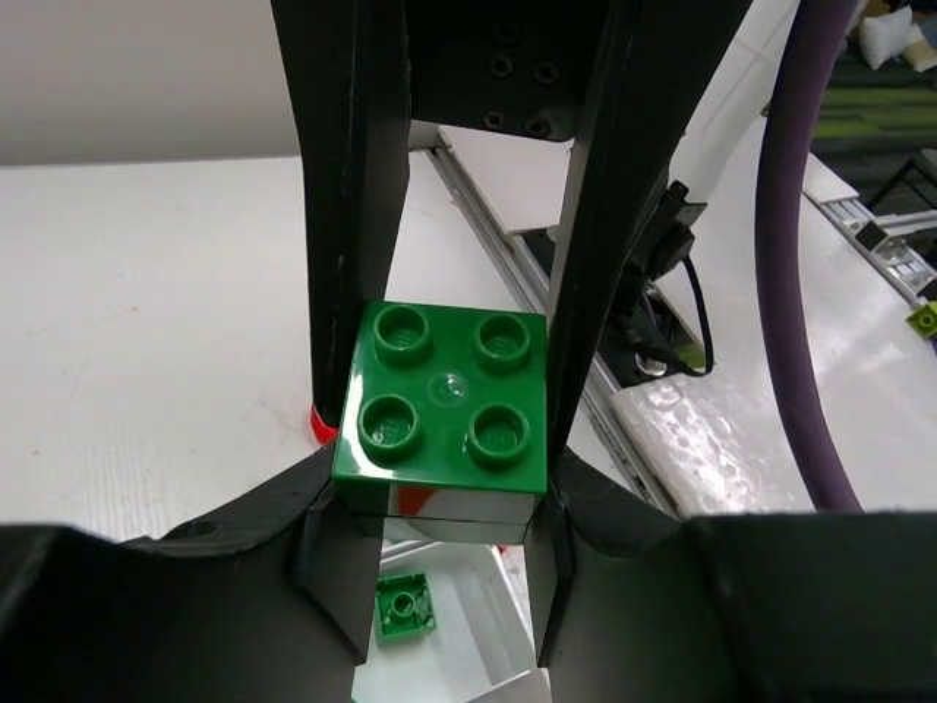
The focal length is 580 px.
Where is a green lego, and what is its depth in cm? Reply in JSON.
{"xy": [401, 599], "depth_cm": 32.3}
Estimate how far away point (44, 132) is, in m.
0.51
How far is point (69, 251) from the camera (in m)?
0.44
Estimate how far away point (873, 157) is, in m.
2.83
